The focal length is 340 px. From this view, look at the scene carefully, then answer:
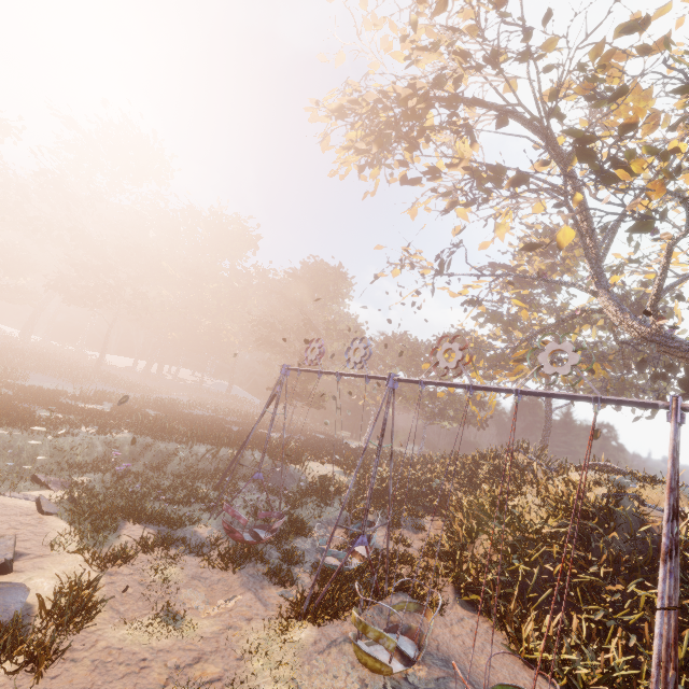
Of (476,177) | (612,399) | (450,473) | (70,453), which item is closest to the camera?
(612,399)

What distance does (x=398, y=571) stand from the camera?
12.4m

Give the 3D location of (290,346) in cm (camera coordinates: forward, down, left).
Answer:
(5022, 24, 793)

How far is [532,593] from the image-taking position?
34.9 ft

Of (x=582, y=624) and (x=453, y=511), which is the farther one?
(x=453, y=511)

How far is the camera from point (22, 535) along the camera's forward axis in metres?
8.80

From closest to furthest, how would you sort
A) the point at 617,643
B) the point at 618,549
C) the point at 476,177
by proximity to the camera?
the point at 617,643
the point at 618,549
the point at 476,177

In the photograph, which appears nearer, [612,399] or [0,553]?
[612,399]

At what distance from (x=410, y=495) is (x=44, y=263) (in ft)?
249

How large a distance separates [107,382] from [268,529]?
46.1 m

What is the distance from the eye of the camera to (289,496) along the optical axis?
16.4 meters

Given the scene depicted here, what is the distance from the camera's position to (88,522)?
32.5 feet

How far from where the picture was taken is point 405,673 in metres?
7.56

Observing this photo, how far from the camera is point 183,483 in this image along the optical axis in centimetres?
1561

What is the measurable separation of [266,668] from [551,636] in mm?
6651

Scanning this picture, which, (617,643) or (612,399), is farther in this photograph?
(617,643)

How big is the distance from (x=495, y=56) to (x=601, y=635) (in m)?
20.2

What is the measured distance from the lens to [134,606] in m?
7.49

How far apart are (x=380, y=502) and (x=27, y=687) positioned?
1652 centimetres

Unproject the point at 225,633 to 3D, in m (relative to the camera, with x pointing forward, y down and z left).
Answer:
(7.00, 5.87, 2.42)

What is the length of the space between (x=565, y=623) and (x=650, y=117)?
19.6 metres

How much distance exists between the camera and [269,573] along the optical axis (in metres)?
9.97

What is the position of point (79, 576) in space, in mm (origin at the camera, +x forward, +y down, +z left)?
(7031, 4735, 5416)
